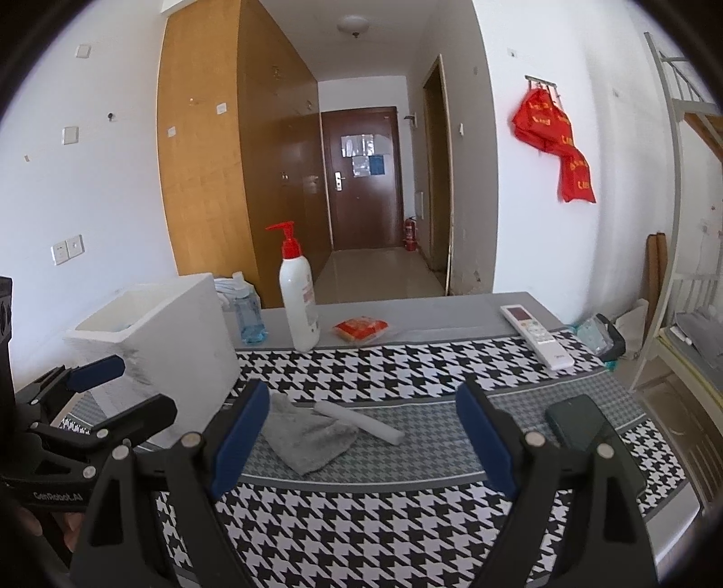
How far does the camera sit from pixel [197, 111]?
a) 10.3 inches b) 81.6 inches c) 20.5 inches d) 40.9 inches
d
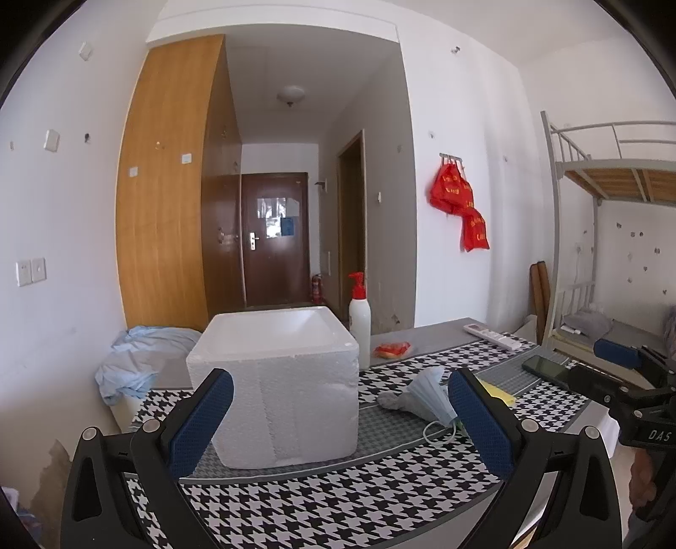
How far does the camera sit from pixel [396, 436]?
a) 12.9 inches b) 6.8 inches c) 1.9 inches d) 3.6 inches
a
